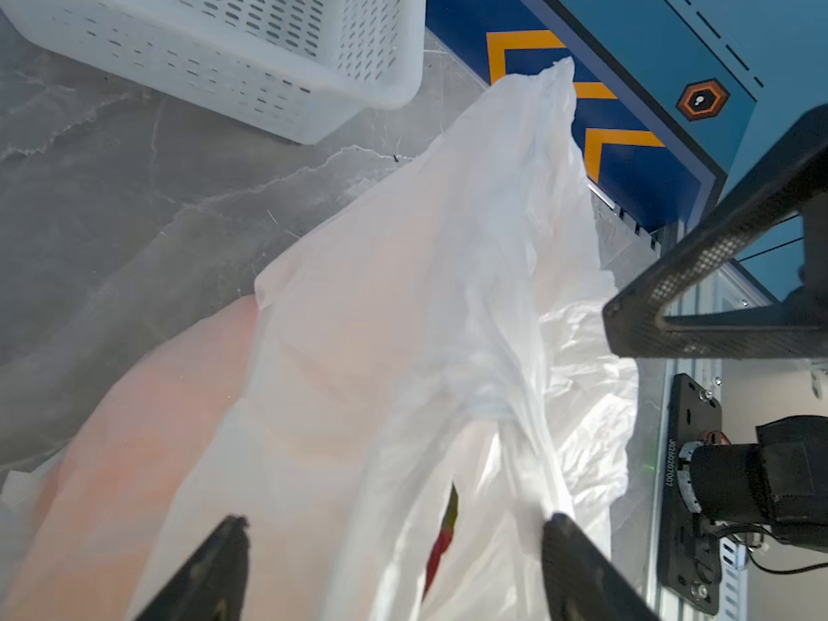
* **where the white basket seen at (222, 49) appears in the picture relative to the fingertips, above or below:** Above.
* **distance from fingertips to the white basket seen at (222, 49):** 0.222 metres.
